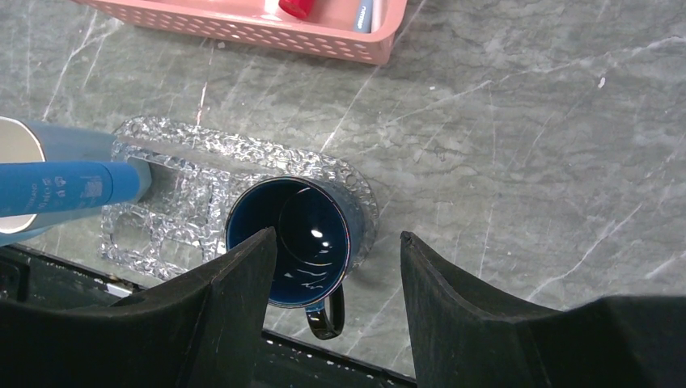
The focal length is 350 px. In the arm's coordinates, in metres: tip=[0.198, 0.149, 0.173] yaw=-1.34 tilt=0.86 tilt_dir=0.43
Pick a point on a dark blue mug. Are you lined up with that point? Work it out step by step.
Dark blue mug: pixel (311, 209)
Going straight down, the gripper lands at: (386, 208)
Offset right in the image ≈ -0.064 m
Offset up in the image ≈ -0.001 m
Image right, in the arm's axes = (cos(yaw), sin(yaw)) = (cos(-1.34), sin(-1.34)) = (0.229, -0.973)
Image up, in the arm's axes = (-sin(yaw), cos(yaw)) = (0.973, 0.229)
Move = offset right * image right + offset up * image up = -0.064 * (0.229, -0.973) + (-0.001) * (0.973, 0.229) = (-0.016, 0.062) m
Target = tip + move = (0.198, 0.149) + (-0.016, 0.062) = (0.182, 0.211) m
Distance to move = sqrt((-0.016)^2 + 0.062^2) = 0.064 m
Lined up (within 0.02 m)? 0.064 >= 0.02, so no
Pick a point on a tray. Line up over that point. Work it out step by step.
Tray: pixel (163, 232)
Going straight down, the gripper lands at: (386, 208)
Offset right in the image ≈ -0.156 m
Offset up in the image ≈ -0.015 m
Image right, in the arm's axes = (cos(yaw), sin(yaw)) = (cos(-1.34), sin(-1.34)) = (0.229, -0.973)
Image up, in the arm's axes = (-sin(yaw), cos(yaw)) = (0.973, 0.229)
Move = offset right * image right + offset up * image up = -0.156 * (0.229, -0.973) + (-0.015) * (0.973, 0.229) = (-0.050, 0.148) m
Target = tip + move = (0.198, 0.149) + (-0.050, 0.148) = (0.148, 0.297) m
Distance to move = sqrt((-0.050)^2 + 0.148^2) = 0.156 m
Already lined up (within 0.02 m)? 0.156 >= 0.02, so no
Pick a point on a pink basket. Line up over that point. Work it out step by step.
Pink basket: pixel (251, 22)
Going straight down, the gripper lands at: (386, 208)
Offset right in the image ≈ -0.082 m
Offset up in the image ≈ 0.132 m
Image right, in the arm's axes = (cos(yaw), sin(yaw)) = (cos(-1.34), sin(-1.34)) = (0.229, -0.973)
Image up, in the arm's axes = (-sin(yaw), cos(yaw)) = (0.973, 0.229)
Move = offset right * image right + offset up * image up = -0.082 * (0.229, -0.973) + 0.132 * (0.973, 0.229) = (0.110, 0.110) m
Target = tip + move = (0.198, 0.149) + (0.110, 0.110) = (0.308, 0.259) m
Distance to move = sqrt(0.110^2 + 0.110^2) = 0.156 m
Already lined up (within 0.02 m)? 0.156 >= 0.02, so no
